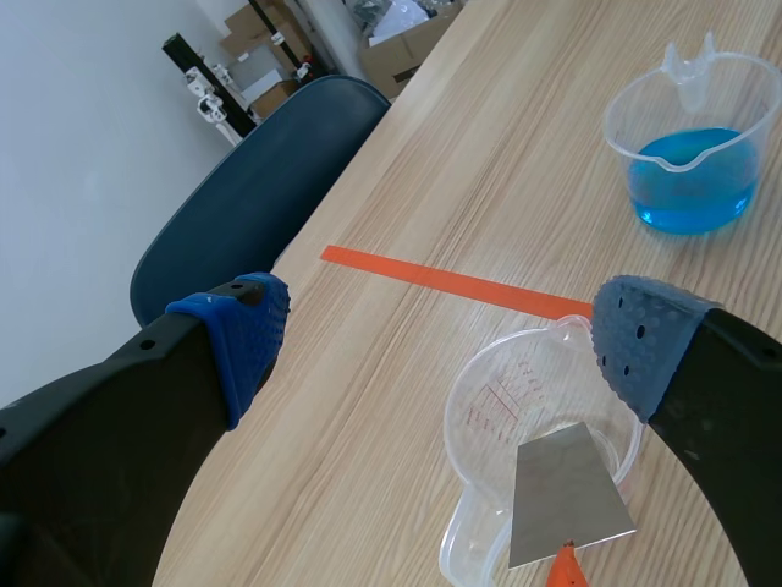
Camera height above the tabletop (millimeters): 303
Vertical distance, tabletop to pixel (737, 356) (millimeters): 216
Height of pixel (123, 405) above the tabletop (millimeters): 262
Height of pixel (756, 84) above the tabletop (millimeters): 71
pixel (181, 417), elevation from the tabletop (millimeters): 248
